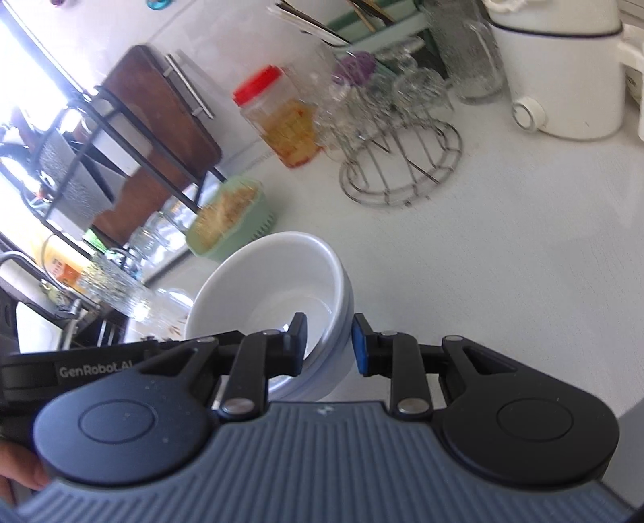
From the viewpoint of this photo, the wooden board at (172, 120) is 44.5 centimeters away.
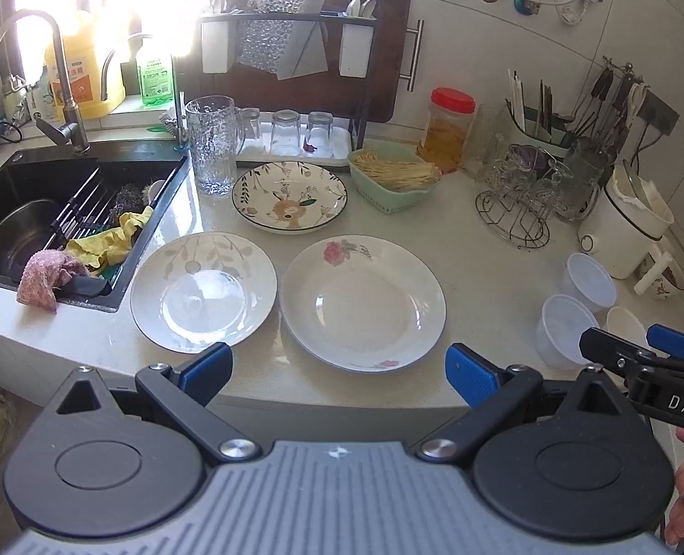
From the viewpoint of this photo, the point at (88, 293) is 38.8 centimeters away.
